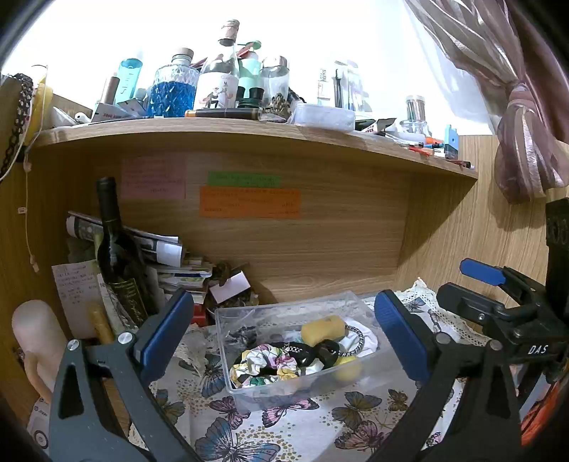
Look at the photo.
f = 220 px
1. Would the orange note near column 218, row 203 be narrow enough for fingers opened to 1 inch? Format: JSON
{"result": false}
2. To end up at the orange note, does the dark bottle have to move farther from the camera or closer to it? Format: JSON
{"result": "farther"}
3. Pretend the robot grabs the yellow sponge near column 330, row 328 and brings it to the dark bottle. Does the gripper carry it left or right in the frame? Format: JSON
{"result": "left"}
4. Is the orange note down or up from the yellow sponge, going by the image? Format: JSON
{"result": "up"}
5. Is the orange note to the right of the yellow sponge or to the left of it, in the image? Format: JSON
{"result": "left"}
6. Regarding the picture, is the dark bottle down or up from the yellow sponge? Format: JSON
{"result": "up"}
